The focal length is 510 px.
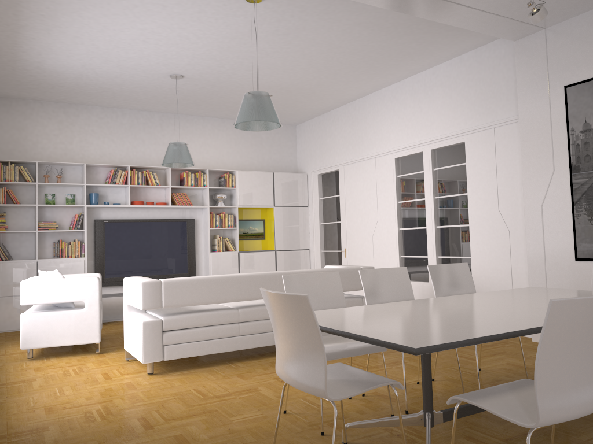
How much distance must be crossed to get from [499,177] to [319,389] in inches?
183

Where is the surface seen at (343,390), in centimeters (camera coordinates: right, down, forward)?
(22, 83, 238)

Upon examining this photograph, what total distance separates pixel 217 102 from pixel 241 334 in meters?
4.67

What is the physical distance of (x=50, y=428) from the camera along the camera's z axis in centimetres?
332

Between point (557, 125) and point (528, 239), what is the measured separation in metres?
1.24

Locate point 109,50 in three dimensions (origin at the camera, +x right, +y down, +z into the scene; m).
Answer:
(-2.21, -1.91, 6.09)

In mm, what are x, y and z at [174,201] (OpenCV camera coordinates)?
(-2092, -167, 8768)

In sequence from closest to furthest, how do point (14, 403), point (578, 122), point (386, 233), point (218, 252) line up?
1. point (14, 403)
2. point (578, 122)
3. point (386, 233)
4. point (218, 252)

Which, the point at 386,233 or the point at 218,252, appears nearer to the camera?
the point at 386,233

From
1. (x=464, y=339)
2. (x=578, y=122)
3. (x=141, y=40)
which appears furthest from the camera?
(x=141, y=40)

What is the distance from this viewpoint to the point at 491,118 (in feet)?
20.4

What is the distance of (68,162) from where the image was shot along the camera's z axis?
25.8 feet

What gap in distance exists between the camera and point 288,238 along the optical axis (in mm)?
9657

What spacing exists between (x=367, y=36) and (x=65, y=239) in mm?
5500

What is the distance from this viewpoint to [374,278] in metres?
3.97

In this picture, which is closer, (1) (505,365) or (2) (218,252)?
(1) (505,365)

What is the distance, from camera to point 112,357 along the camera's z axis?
17.7 feet

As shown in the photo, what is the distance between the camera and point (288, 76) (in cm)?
728

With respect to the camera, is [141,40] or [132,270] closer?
[141,40]

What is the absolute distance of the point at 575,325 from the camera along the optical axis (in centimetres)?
187

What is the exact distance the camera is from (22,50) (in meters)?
6.02

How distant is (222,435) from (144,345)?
1696 mm

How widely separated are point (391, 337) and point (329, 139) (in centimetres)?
728
